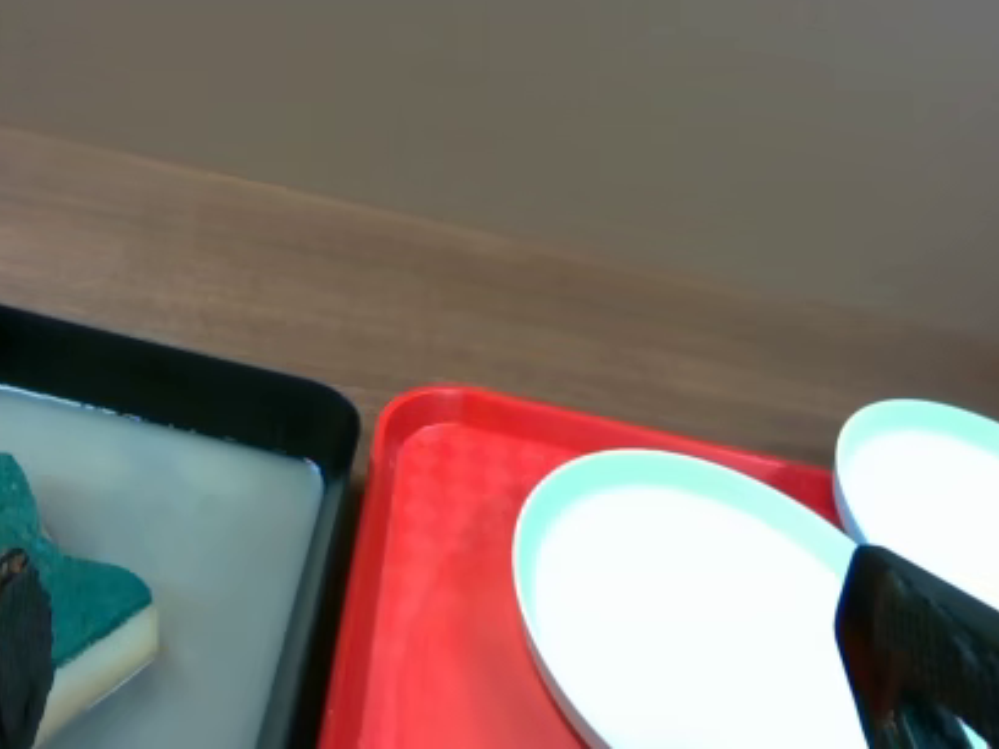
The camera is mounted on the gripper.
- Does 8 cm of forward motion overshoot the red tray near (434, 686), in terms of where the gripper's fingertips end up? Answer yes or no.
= No
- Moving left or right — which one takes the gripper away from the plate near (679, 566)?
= left
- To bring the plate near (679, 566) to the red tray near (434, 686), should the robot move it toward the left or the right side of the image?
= left
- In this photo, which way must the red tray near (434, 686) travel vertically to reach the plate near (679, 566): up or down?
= up
